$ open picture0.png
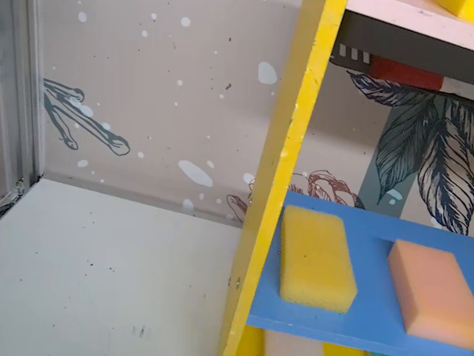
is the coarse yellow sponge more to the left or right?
right
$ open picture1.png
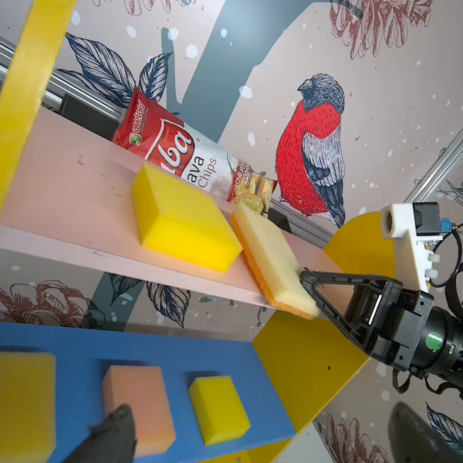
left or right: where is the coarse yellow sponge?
left
